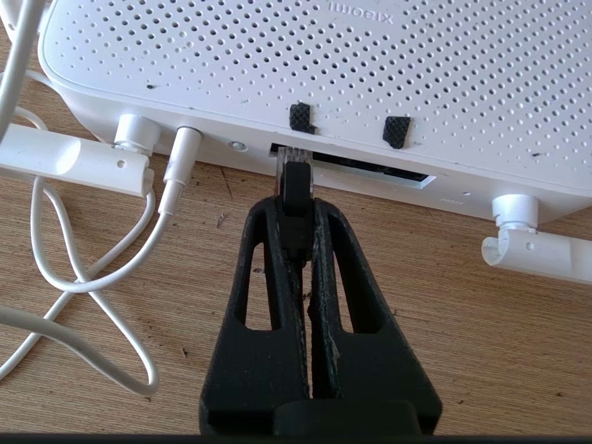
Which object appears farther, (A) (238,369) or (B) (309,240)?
(B) (309,240)

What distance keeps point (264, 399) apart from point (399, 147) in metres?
0.09

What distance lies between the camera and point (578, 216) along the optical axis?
6.75 inches

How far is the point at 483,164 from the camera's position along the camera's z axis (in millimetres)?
129

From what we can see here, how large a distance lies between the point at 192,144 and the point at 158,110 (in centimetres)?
1.5

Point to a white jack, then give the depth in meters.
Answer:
(180, 166), 0.120 meters

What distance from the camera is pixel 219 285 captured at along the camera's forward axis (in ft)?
0.45

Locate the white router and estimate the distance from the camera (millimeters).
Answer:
(346, 67), 128 millimeters

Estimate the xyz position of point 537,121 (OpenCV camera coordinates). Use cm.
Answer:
(7.8, -3.2, 13.6)

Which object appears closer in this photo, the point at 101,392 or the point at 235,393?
the point at 235,393

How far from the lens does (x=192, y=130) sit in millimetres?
124

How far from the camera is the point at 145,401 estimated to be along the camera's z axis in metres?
0.12

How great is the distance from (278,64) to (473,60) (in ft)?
0.21

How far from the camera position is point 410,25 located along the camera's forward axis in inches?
5.38

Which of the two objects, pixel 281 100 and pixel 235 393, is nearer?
pixel 235 393

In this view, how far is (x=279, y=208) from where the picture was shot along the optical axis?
4.65 inches

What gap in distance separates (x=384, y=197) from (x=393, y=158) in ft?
0.10

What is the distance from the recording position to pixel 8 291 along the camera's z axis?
0.12m

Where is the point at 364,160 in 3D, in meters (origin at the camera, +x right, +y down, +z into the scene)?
(0.021, -0.020, 0.130)

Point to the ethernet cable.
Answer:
(295, 184)
